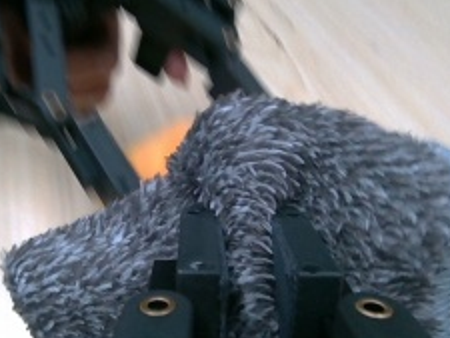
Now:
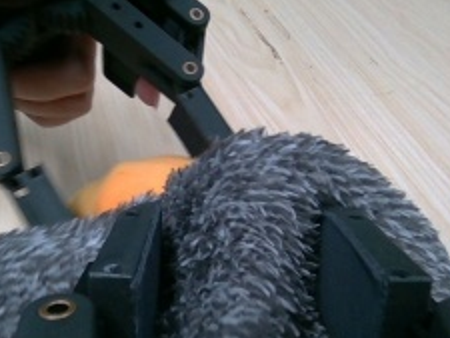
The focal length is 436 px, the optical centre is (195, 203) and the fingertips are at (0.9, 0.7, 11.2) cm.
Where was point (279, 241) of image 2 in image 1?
[272, 200]
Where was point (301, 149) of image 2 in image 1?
[280, 108]
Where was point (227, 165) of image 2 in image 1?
[213, 134]
